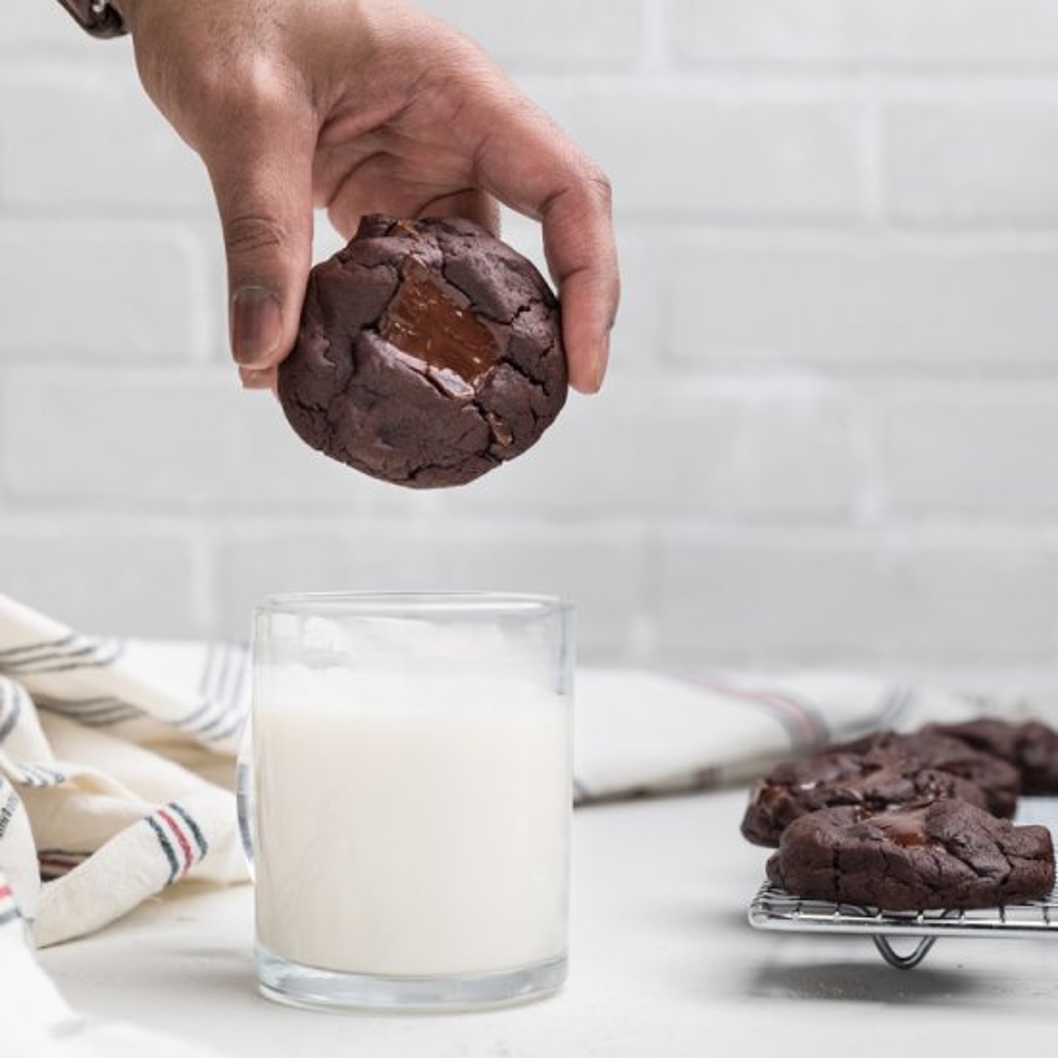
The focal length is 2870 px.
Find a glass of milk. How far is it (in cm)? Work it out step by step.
Position in the image: (408, 797)
Edge pixels: (404, 1005), (416, 597)
Size in the image = √((416 - 404)² + (1005 - 597)²) = 408 px
Actual size ≈ 9.8 cm
Depth = focal length × actual size / size in the image = 2870 × 9.8 / 408 = 68.9 cm
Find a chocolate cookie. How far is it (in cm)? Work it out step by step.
Position in the image: (426, 354)
Edge pixels: (279, 389), (556, 320)
Size in the image = √((556 - 279)² + (389 - 320)²) = 285 px
Actual size ≈ 7.4 cm
Depth = focal length × actual size / size in the image = 2870 × 7.4 / 285 = 74.5 cm
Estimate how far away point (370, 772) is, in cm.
68.4
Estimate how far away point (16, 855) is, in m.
0.741
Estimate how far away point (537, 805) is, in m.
0.699
